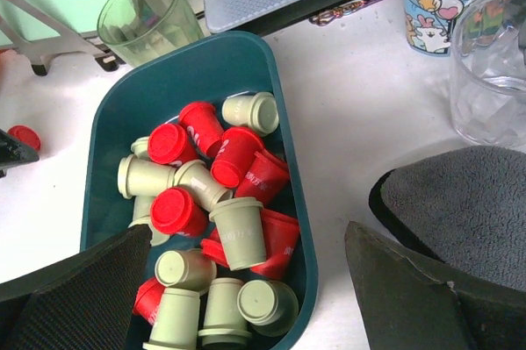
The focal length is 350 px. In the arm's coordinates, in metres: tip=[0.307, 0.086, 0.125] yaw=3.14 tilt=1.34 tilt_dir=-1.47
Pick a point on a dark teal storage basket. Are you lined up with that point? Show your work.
Dark teal storage basket: pixel (165, 76)
Going straight down, the gripper lands at: (302, 281)
Error right in the image ~ -0.096 m
Error up in the image ~ 0.175 m
Image right, in the arm's axes = (cos(yaw), sin(yaw)) = (cos(3.14), sin(3.14)) = (-1.000, 0.002)
Image up, in the arm's axes = (-sin(yaw), cos(yaw)) = (-0.002, -1.000)
Move = error right * image right + error up * image up = -0.096 * (-1.000, 0.002) + 0.175 * (-0.002, -1.000) = (0.096, -0.175) m
New position = tip + move = (0.307, 0.086) + (0.096, -0.175) = (0.403, -0.089) m
Length of the move = sqrt(0.096**2 + (-0.175)**2) = 0.200 m
Lined up (within 0.02 m)? 0.200 >= 0.02, so no
